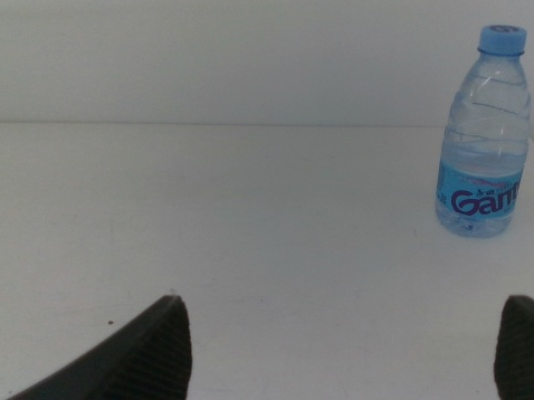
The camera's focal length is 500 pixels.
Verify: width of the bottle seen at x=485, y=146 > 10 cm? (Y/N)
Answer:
N
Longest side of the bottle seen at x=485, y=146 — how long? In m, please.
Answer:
0.17
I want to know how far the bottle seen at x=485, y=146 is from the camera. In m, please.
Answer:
0.39
